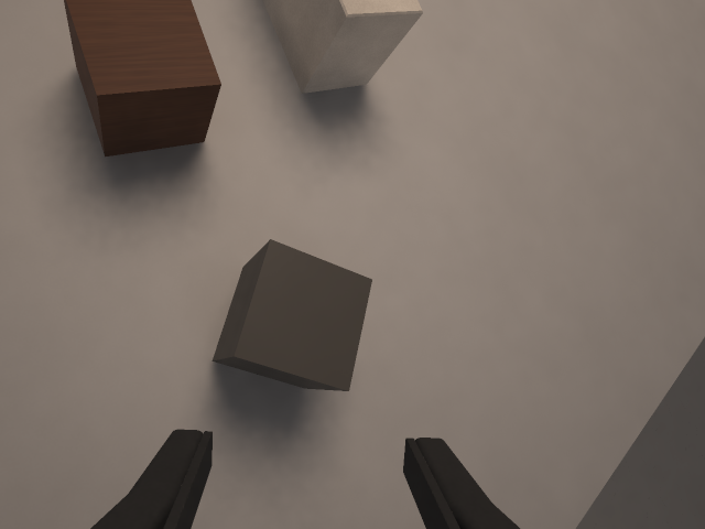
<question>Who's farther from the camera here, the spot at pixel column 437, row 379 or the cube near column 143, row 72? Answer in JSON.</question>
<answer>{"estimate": "spot at pixel column 437, row 379"}</answer>
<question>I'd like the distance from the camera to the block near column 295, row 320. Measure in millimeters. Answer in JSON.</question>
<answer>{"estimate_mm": 156}</answer>
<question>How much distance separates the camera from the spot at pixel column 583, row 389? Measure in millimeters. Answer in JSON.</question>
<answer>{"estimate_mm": 284}</answer>
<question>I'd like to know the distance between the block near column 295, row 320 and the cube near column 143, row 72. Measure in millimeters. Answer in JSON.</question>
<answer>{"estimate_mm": 109}</answer>
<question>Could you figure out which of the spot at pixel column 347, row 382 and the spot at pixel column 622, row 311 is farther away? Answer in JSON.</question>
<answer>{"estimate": "spot at pixel column 622, row 311"}</answer>
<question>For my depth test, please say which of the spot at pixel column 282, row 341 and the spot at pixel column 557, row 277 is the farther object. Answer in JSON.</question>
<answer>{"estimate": "spot at pixel column 557, row 277"}</answer>
